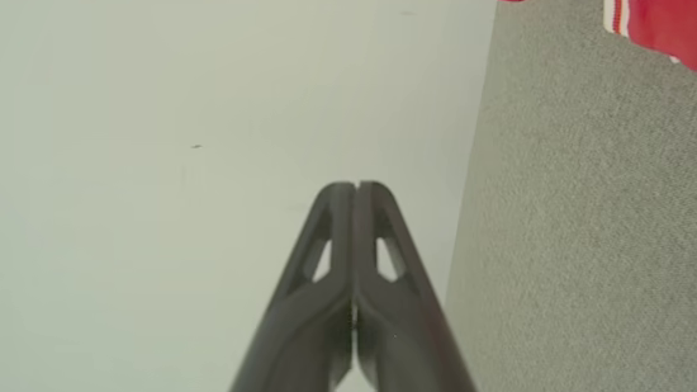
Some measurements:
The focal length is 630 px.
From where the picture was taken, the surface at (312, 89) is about 58 centimeters away.
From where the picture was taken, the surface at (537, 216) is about 31 centimeters away.
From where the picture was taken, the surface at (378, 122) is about 61 centimeters away.
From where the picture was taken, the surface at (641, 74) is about 21 centimeters away.
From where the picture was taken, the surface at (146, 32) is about 55 centimeters away.
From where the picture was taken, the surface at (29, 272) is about 68 centimeters away.
